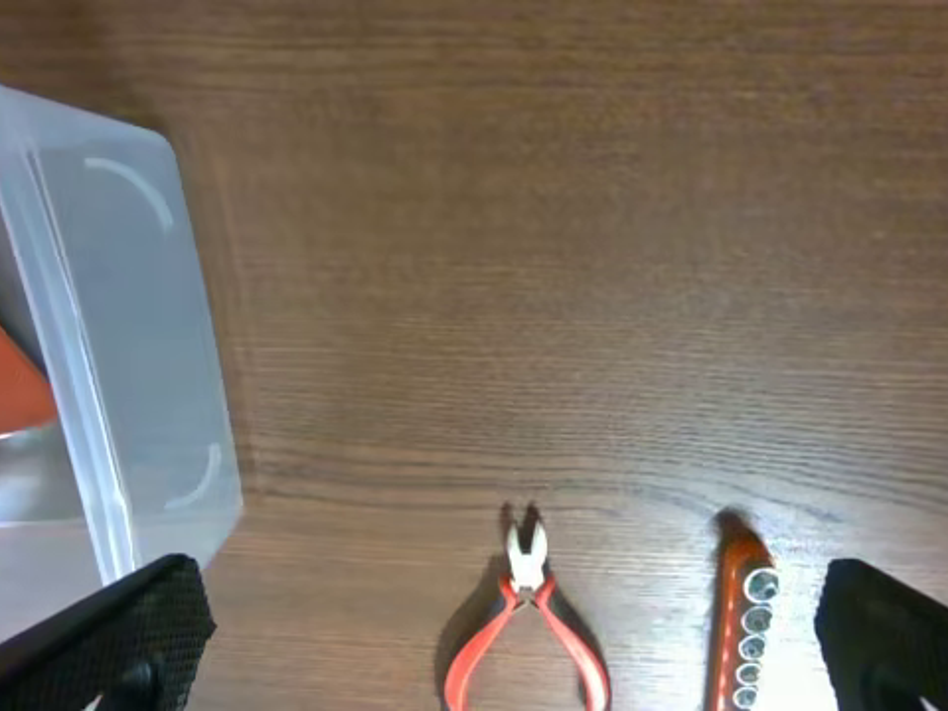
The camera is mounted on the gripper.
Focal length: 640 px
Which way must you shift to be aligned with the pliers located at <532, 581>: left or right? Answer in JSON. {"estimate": "right"}
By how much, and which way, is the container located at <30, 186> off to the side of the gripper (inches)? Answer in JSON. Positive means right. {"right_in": -4.5}
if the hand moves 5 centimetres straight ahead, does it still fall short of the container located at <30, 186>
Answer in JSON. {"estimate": true}
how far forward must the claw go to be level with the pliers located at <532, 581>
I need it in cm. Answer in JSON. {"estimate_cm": 13.7}
